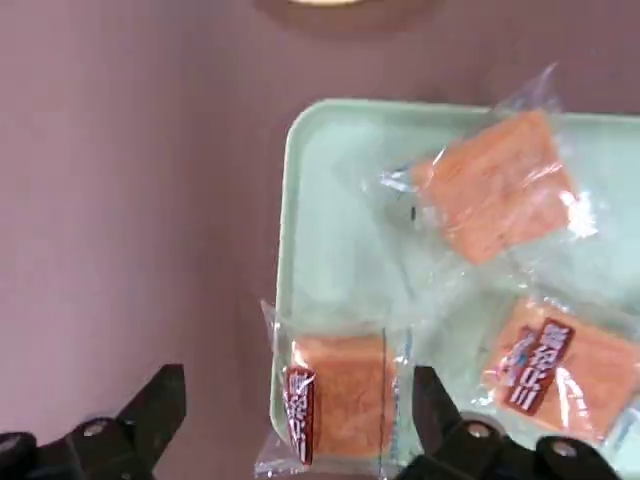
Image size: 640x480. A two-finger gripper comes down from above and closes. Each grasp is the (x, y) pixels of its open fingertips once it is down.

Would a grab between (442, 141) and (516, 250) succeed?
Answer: Yes

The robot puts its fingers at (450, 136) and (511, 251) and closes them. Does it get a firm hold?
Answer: Yes

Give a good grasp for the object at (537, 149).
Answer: [[460, 130], [518, 249]]

